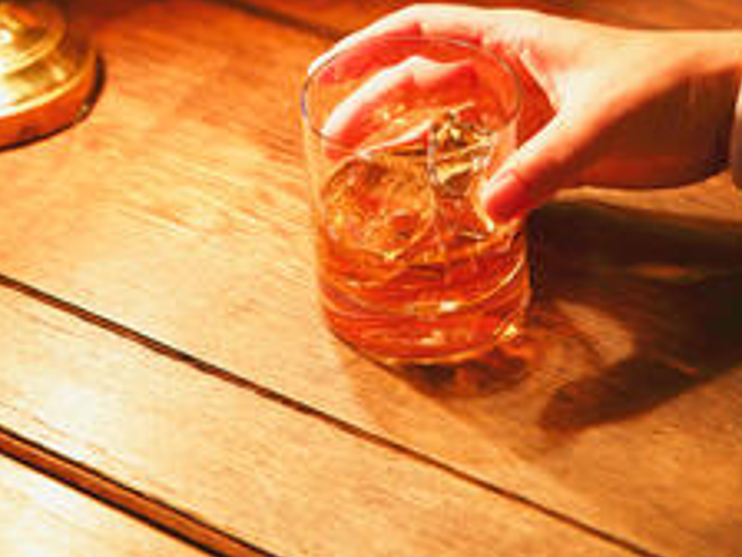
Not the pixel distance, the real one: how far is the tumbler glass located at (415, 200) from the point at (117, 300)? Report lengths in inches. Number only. 4
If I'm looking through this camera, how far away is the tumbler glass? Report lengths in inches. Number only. 37
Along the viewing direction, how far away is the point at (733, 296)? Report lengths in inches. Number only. 37
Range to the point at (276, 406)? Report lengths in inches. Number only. 36
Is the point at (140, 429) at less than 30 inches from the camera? no
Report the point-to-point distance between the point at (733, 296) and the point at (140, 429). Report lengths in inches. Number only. 8
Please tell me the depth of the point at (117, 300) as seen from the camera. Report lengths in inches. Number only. 38
